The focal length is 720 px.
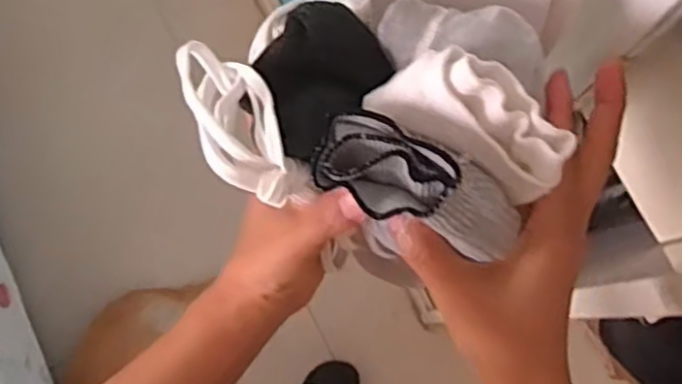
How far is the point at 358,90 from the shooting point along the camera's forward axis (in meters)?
0.330

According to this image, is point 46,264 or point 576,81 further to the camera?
point 46,264

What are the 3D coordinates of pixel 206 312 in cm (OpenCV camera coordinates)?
(-7.3, 6.5, 39.1)

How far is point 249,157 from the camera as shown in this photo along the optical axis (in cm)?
32.4

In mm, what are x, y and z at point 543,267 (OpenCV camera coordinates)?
(91, 34, 323)

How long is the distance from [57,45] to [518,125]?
1.476m

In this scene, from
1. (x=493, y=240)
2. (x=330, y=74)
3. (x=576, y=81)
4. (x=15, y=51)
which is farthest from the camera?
(x=15, y=51)

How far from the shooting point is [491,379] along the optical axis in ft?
1.066

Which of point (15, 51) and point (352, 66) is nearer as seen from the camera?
point (352, 66)

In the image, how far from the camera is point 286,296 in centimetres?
38.1

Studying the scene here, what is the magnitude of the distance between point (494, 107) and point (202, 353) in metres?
0.210

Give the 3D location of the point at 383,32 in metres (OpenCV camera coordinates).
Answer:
(0.019, -0.073, 0.330)

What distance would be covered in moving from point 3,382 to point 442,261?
956 mm

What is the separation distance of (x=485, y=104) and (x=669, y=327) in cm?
52.8

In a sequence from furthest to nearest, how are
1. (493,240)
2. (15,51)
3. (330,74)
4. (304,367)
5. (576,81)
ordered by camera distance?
(15,51) → (304,367) → (576,81) → (330,74) → (493,240)

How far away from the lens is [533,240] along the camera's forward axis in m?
0.321

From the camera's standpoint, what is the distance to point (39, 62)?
1566 millimetres

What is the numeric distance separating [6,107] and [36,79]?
89 mm

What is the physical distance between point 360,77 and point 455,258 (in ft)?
0.304

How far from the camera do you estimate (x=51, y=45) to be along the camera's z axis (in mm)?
1559

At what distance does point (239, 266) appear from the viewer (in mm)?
386

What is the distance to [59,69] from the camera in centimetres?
156.2

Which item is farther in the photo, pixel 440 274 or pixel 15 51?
pixel 15 51
